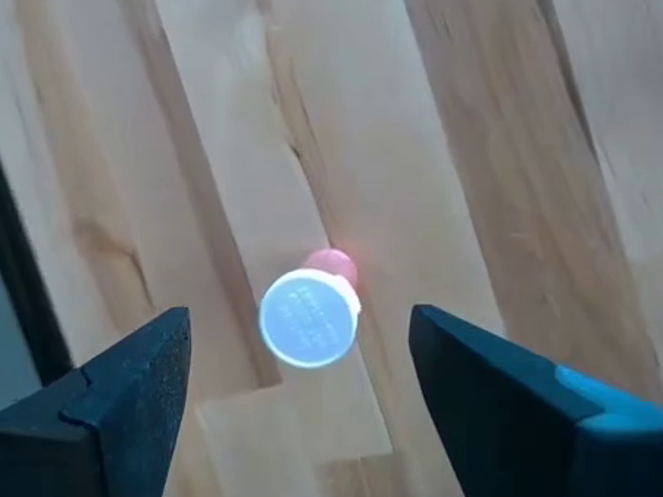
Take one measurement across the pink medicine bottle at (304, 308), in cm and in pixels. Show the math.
Real size ~ 2.6 cm
Endpoints: (260, 308), (359, 308)
Apparent size = 359 - 260 = 99 px
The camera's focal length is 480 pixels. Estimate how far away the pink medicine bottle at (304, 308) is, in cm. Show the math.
Distance = focal length * real size / apparent size = 480 * 2.6 / 99 = 12.6 cm
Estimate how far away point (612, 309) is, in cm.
16.6
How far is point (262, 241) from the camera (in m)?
0.19
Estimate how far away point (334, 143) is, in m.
0.18
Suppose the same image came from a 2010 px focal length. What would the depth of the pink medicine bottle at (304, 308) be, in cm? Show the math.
Distance = focal length * real size / apparent size = 2010 * 2.6 / 99 = 52.8 cm
